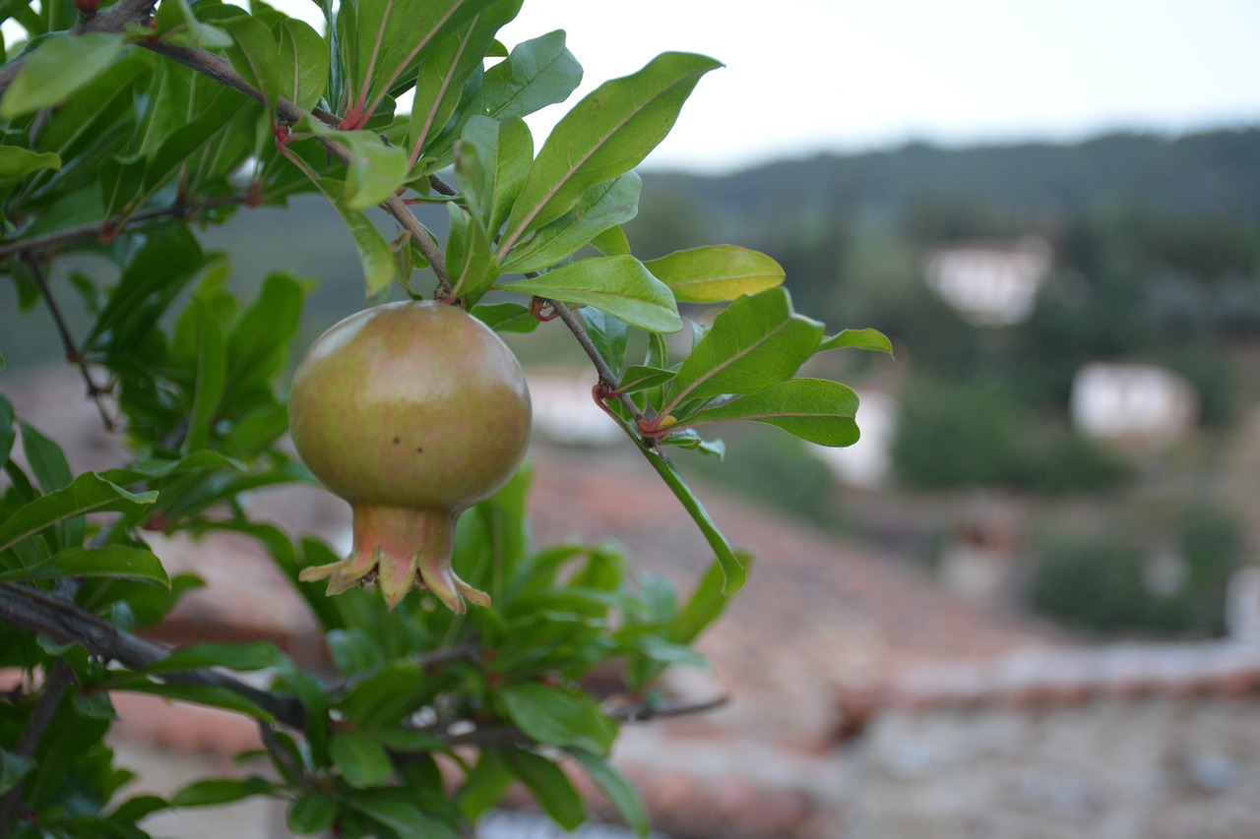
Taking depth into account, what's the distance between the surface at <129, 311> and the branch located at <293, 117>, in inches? Approximately 8.9in
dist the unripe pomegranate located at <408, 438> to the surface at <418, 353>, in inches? Approximately 0.9in
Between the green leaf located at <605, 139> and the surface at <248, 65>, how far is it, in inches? Approximately 3.7in
